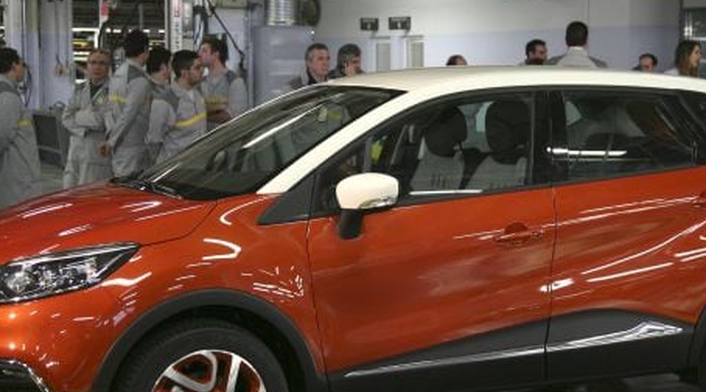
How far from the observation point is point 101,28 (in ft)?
67.7

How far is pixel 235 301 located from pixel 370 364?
0.63 meters

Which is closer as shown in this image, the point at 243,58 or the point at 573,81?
the point at 573,81

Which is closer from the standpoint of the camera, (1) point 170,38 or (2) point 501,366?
(2) point 501,366

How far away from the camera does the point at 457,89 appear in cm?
565

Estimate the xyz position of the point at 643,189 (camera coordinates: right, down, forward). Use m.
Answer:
(1.24, -0.03, 5.77)

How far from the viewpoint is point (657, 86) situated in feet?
19.8

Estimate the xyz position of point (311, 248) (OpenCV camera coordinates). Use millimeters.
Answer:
(-158, 200, 5191)

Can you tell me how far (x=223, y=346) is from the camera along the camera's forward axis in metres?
5.08

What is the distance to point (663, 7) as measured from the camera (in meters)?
18.2

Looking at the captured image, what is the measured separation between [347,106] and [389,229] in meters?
0.69

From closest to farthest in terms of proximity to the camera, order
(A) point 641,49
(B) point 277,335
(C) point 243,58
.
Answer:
(B) point 277,335 → (C) point 243,58 → (A) point 641,49

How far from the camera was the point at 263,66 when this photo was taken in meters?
13.8

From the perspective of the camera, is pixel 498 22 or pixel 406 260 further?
pixel 498 22

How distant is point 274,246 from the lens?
5142 millimetres

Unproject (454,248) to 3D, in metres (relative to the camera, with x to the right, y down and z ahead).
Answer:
(0.41, 0.21, 5.37)

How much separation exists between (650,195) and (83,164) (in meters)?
5.81

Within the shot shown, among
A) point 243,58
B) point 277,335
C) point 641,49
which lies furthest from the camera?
point 641,49

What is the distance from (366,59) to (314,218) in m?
19.1

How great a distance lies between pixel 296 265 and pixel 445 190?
0.72 metres

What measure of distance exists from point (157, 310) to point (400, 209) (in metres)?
1.05

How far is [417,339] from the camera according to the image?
5350mm

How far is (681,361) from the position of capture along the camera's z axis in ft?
19.3
